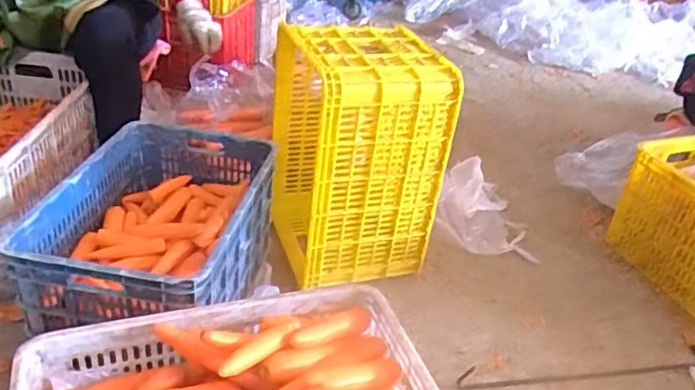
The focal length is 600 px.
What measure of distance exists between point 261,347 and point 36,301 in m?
0.486

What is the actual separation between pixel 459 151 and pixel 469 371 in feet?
3.101

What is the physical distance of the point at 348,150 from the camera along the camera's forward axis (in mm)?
1194

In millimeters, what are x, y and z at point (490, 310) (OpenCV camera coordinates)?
(331, 268, 1386)

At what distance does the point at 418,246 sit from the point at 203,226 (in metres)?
0.500

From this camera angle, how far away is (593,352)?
1.322 meters

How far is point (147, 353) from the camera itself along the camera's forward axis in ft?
2.901

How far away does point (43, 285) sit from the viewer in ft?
3.370

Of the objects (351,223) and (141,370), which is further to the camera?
(351,223)

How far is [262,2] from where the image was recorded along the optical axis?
91.02 inches

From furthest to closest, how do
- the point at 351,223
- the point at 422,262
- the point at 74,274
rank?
the point at 422,262
the point at 351,223
the point at 74,274

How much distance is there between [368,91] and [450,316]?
0.552 meters

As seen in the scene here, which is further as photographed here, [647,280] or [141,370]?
[647,280]

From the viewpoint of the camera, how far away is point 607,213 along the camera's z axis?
1.842 meters

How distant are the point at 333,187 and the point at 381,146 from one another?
0.130 meters

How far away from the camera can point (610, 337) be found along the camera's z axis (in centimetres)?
137.9

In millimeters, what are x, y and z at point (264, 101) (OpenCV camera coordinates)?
(-213, -238, 1530)

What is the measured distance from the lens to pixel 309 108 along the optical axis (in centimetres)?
148.6

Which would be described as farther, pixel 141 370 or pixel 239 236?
pixel 239 236

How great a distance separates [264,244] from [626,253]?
3.297 feet

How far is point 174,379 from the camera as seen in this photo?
2.843ft

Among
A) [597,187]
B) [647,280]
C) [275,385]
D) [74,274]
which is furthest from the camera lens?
[597,187]

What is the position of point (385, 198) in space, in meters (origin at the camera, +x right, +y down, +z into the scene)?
(0.083, 0.008, 1.300)
